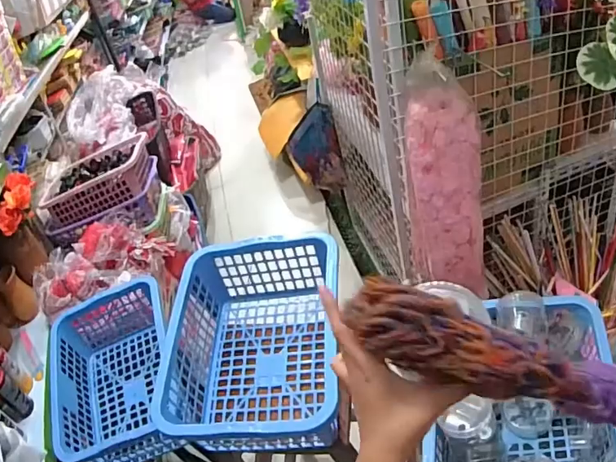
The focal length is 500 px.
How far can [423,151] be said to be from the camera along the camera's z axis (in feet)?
3.02

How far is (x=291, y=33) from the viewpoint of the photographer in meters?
2.26

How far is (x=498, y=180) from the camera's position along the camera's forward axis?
115.2 centimetres

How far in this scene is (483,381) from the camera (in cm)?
33.4

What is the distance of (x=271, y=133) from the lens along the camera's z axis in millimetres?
2557

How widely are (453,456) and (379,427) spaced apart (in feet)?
1.48

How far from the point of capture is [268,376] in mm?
903

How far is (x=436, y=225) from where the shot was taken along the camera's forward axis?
3.269 feet

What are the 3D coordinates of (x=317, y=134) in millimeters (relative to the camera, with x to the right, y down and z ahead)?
(30, -357, 1847)

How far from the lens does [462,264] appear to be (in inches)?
41.08

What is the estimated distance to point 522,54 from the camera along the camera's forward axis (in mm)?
956

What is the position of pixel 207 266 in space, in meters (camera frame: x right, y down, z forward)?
(-0.209, 0.072, 1.014)

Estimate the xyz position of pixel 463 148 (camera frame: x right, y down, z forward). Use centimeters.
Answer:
(29.7, -16.1, 92.0)
